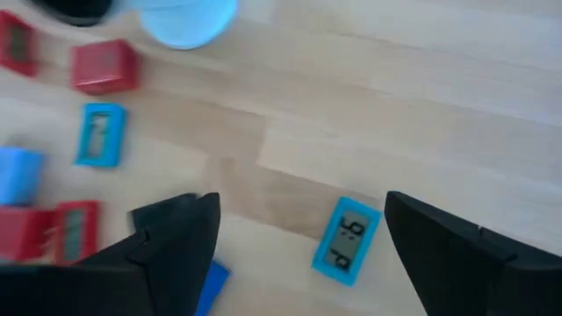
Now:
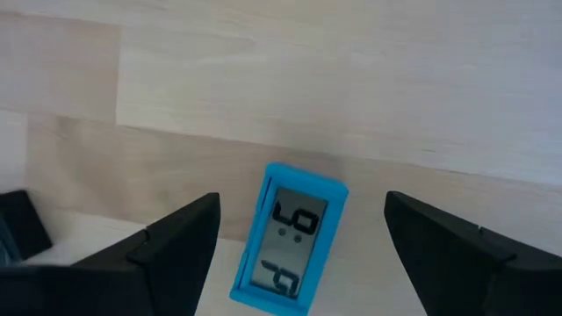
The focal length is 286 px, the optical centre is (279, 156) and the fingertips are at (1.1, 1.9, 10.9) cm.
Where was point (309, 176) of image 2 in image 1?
[361, 205]
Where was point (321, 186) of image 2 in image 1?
[367, 210]
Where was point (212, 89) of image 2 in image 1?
[313, 154]
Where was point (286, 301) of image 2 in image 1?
[342, 273]
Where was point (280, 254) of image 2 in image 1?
[341, 246]
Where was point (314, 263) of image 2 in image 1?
[360, 252]
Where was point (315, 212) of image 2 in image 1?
[362, 224]
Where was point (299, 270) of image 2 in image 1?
[351, 256]
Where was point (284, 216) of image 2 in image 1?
[345, 225]
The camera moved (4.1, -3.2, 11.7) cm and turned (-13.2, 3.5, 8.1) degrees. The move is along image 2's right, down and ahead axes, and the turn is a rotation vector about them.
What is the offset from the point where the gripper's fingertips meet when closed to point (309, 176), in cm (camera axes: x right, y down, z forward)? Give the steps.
Match in image 1: (361, 205)
Lens distortion: small
Corrected for the turn = (361, 205) rotated by (13.2, -3.5, -8.1) degrees = (343, 128)
Parallax in y = 128 - 176 = -48 px
Pixels from centre = 128 - 156 = -28 px
Depth = (focal length * move down - pixels from centre * move ahead) / parallax = (286 * (-3.2) - (-28) * 11.7) / (-48) = (-915.2 - (-327.6)) / (-48) = -587.6 / (-48) = 12.2 cm
Right of the camera = (x - centre x) * depth / focal length = (309 - 279) * 12.2 / 286 = 1.3 cm
Down from the camera = (y - centre y) * depth / focal length = (176 - 156) * 12.2 / 286 = 0.9 cm
From the fingertips = (right, down, depth) - fingertips = (1.3, 0.9, 12.2) - (1.1, 1.9, 10.9) = (0.2, -1.0, 1.3) cm
Would the fingertips close on that exact spot? no
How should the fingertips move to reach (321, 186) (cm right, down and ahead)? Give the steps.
Match in image 1: (367, 210)
Lens distortion: small
Corrected for the turn = (367, 210) rotated by (13.2, -3.5, -8.1) degrees = (349, 132)
Parallax in y = 132 - 186 = -54 px
Pixels from centre = 132 - 156 = -24 px
Depth = (focal length * move down - pixels from centre * move ahead) / parallax = (286 * (-3.2) - (-24) * 11.7) / (-54) = (-915.2 - (-280.8)) / (-54) = -634.4 / (-54) = 11.7 cm
Right of the camera = (x - centre x) * depth / focal length = (321 - 279) * 11.7 / 286 = 1.7 cm
Down from the camera = (y - centre y) * depth / focal length = (186 - 156) * 11.7 / 286 = 1.2 cm
From the fingertips = (right, down, depth) - fingertips = (1.7, 1.2, 11.7) - (1.1, 1.9, 10.9) = (0.6, -0.7, 0.8) cm
Would the fingertips close on that exact spot? maybe
